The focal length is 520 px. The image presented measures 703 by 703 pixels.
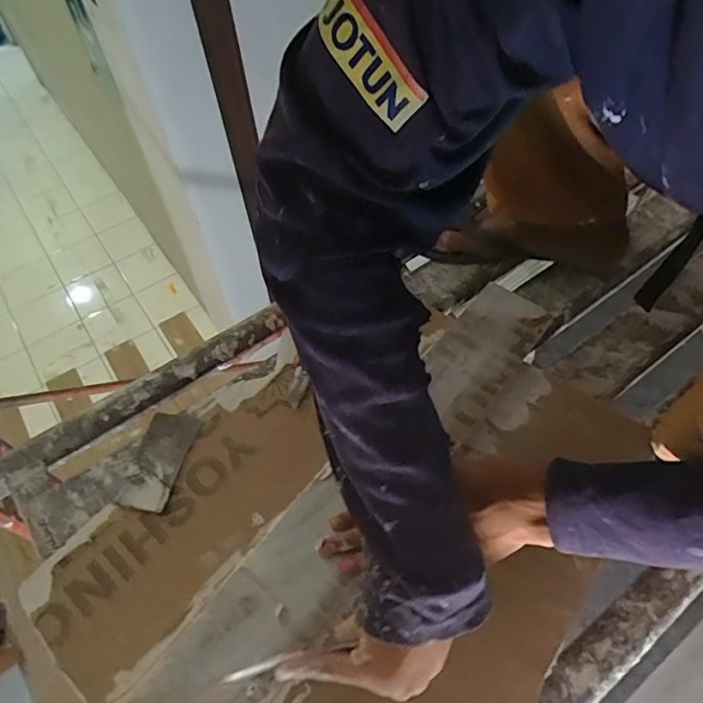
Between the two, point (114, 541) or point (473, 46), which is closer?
point (473, 46)

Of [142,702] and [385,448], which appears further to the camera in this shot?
[142,702]

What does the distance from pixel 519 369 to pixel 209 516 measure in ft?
1.127

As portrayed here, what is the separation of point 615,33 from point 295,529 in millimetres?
423

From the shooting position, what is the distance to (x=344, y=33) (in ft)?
0.806

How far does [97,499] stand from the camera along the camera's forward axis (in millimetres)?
522

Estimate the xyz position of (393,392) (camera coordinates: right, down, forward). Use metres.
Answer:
(0.025, 0.024, 0.304)

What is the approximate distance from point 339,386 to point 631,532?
0.218 m

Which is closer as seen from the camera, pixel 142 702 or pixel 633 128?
pixel 633 128

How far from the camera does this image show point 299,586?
1.478ft

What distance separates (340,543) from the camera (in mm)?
455

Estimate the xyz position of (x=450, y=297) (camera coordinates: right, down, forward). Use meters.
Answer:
(0.124, -0.068, 0.657)

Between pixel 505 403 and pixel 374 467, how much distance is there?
0.881 ft

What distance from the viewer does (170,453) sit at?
529 millimetres

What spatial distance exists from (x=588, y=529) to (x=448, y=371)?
0.230m

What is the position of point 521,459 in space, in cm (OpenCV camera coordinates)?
(16.9, 10.8, 52.1)

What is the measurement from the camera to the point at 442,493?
1.045 ft

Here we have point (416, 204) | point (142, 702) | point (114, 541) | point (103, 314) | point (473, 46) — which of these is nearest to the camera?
point (473, 46)

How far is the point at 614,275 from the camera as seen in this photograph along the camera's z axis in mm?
655

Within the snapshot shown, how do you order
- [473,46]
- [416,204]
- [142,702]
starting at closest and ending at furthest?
1. [473,46]
2. [416,204]
3. [142,702]

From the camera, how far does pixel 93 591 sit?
46.4 cm

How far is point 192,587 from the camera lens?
1.527ft

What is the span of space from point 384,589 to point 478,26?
0.300 metres
